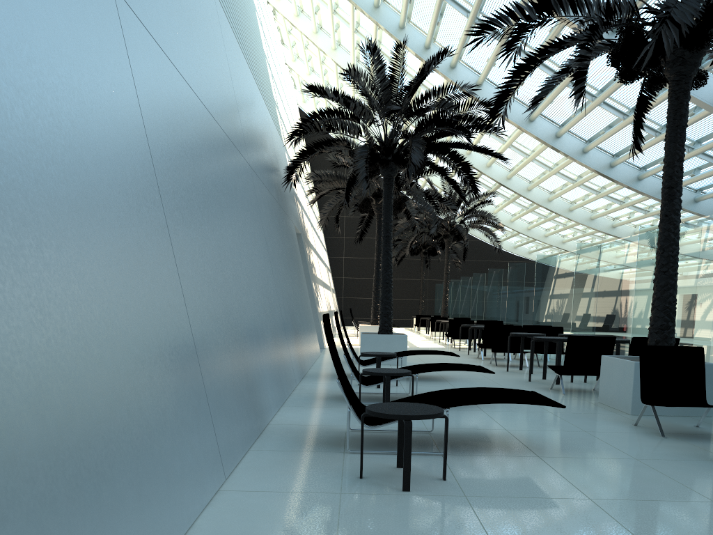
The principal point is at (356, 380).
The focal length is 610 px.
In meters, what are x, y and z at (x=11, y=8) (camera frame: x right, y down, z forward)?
(-1.38, -1.48, 2.42)

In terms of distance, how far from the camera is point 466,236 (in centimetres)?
2426

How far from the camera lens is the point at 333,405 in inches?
295

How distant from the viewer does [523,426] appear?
6437mm

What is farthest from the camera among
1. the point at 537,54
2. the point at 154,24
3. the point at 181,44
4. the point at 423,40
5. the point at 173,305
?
the point at 423,40

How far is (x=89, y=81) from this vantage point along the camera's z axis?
311cm

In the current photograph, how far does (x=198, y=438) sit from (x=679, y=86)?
7.23m

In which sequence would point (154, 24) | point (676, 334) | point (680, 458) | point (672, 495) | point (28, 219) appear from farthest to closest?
1. point (676, 334)
2. point (680, 458)
3. point (154, 24)
4. point (672, 495)
5. point (28, 219)

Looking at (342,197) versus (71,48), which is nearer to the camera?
(71,48)

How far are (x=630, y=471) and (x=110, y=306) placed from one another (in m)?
3.93

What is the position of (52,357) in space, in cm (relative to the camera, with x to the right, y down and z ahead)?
(-111, -8, 221)

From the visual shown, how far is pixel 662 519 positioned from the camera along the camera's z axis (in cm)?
364

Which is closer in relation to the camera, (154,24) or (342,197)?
(154,24)

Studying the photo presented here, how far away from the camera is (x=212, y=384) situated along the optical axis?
4.34 metres

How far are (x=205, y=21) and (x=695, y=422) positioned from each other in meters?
7.46

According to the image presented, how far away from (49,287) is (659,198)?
2032cm

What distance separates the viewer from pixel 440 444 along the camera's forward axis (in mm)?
5516

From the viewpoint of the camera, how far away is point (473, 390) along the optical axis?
5756 mm

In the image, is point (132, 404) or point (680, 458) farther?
point (680, 458)

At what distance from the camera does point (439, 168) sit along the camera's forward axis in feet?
45.2

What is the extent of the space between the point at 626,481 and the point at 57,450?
3.85 metres

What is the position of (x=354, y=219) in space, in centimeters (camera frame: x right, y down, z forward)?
(-15, -989, 3721)

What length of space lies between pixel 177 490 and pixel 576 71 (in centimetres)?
628
